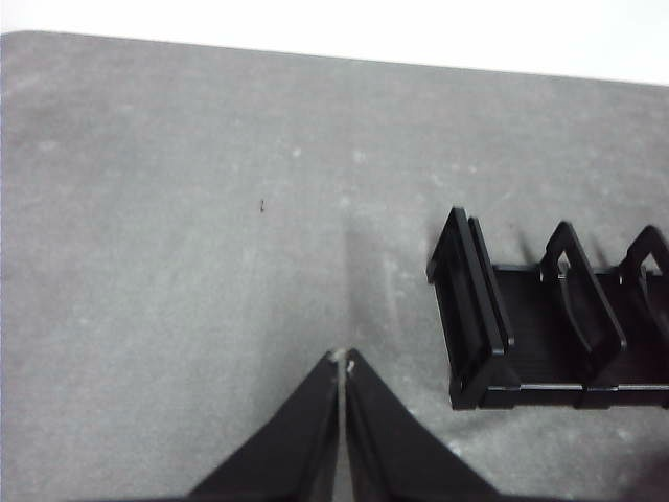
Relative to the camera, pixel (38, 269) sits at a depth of 0.366 metres.
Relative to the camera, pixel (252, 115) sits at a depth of 0.522 metres.
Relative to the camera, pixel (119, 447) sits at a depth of 0.290 metres.
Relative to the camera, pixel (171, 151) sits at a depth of 0.470 metres.
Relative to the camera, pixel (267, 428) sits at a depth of 0.085 metres.
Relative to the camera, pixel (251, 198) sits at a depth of 0.439 metres.
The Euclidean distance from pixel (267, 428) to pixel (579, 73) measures 0.712 metres.
